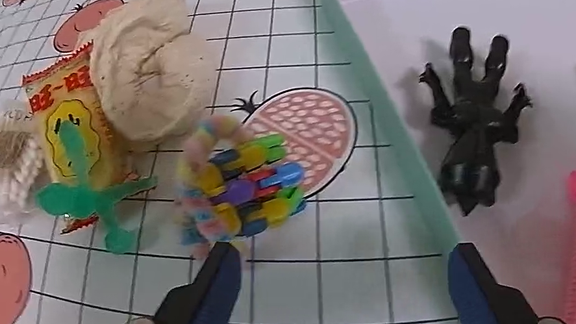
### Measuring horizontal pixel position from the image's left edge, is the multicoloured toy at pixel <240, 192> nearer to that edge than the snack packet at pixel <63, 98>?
No

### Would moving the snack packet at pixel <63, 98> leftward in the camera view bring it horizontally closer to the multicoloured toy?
No

